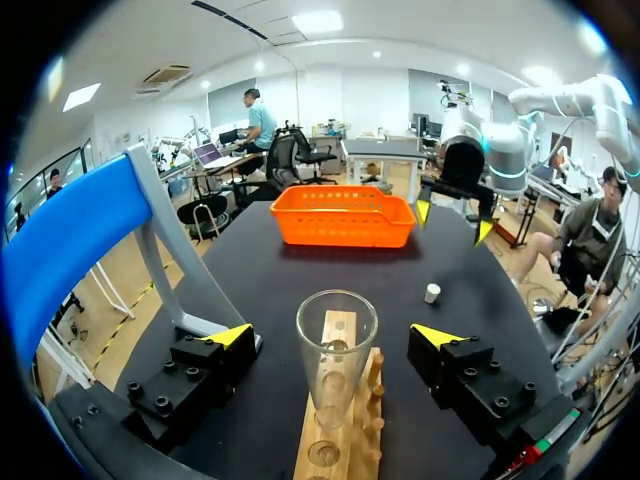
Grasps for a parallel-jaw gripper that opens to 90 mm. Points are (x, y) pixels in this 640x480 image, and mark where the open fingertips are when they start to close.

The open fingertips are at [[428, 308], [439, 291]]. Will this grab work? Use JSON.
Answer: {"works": true}

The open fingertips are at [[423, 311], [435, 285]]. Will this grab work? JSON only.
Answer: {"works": true}

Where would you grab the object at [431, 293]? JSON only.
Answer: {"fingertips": [[419, 293], [441, 302]]}

